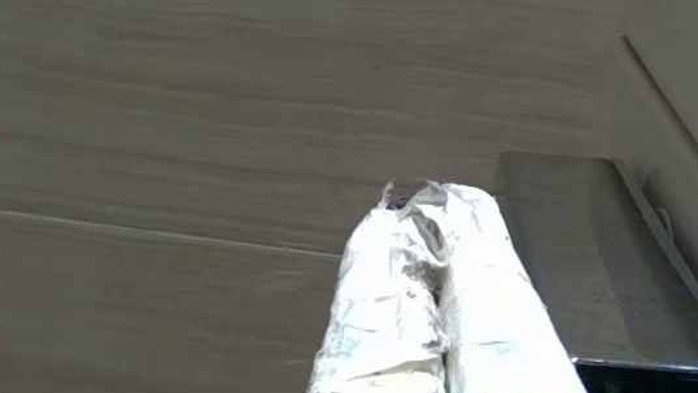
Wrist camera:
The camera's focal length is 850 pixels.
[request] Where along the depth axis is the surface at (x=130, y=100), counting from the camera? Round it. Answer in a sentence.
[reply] The distance between the lens and the surface at (x=130, y=100) is 16 inches.
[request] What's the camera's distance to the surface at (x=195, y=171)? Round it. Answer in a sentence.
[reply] From the lens, the surface at (x=195, y=171) is about 17 inches away.
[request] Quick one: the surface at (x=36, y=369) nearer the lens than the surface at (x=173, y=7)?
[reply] No
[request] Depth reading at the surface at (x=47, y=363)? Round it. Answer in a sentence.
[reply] The distance between the lens and the surface at (x=47, y=363) is 20 inches.
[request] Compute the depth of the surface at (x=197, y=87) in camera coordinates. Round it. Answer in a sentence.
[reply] The camera is separated from the surface at (x=197, y=87) by 16 inches.
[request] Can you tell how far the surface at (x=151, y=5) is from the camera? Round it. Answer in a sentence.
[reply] The surface at (x=151, y=5) has a depth from the camera of 16 inches.
